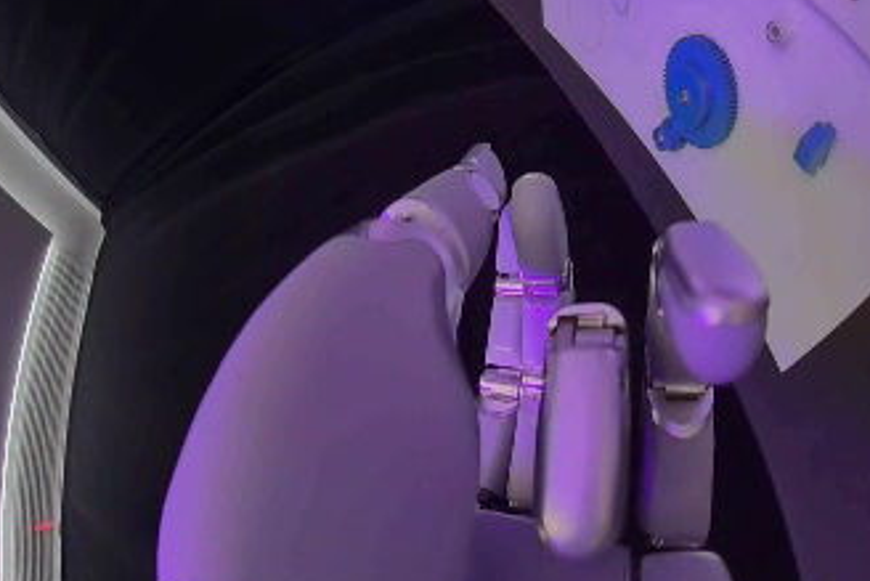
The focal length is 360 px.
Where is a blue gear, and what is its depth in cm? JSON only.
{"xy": [698, 83], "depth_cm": 17.0}
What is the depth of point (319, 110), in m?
0.913
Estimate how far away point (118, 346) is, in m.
0.843
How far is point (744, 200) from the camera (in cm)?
18.1
